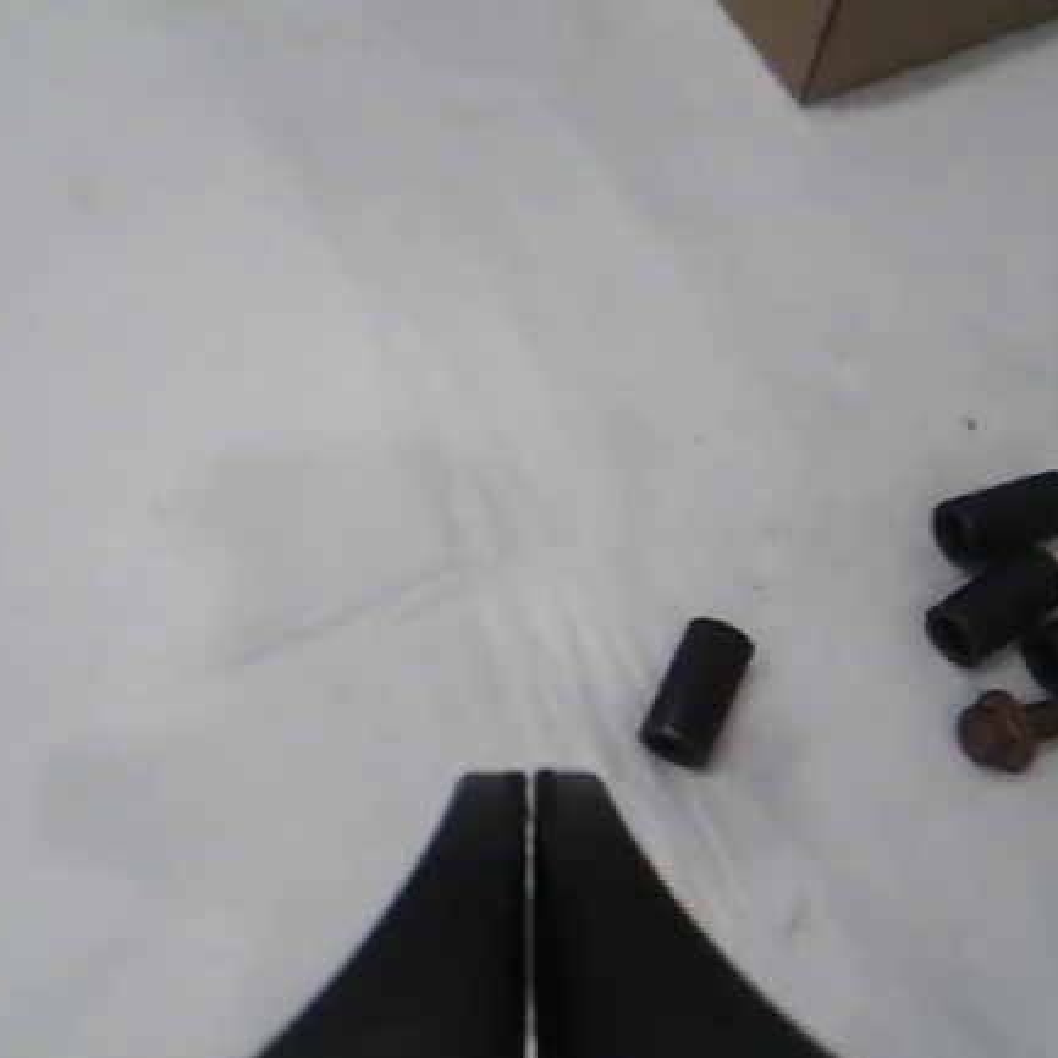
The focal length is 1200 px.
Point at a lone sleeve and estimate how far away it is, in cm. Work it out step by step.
Pixel: (695, 692)
Edges: (667, 761), (729, 623)
Size in the image = sqrt((729 - 667)**2 + (761 - 623)**2) = 151 px
Real size ~ 3.6 cm
Distance from the camera = focal length * real size / size in the image = 1200 * 3.6 / 151 = 28.6 cm
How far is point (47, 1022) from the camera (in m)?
0.26
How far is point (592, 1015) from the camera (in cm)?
7.6
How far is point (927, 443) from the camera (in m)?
0.34
